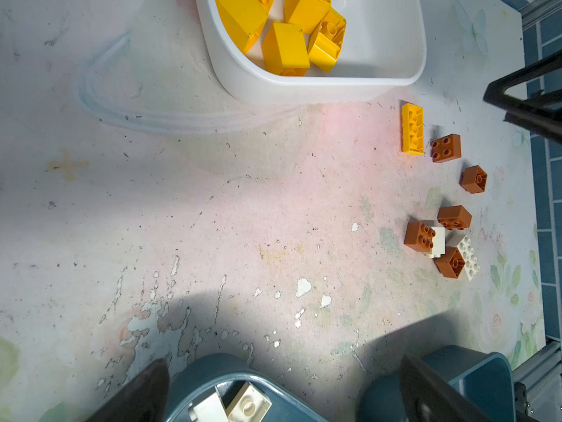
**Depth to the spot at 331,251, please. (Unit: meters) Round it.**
0.28m

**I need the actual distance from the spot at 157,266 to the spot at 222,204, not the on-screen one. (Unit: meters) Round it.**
0.08m

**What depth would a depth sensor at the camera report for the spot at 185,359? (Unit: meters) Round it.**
0.21m

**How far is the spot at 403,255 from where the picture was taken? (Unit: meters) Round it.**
0.34m

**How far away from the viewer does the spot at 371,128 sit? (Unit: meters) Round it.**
0.33m

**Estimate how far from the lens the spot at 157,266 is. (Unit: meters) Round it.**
0.20m

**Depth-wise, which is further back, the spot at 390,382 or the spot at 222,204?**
the spot at 390,382

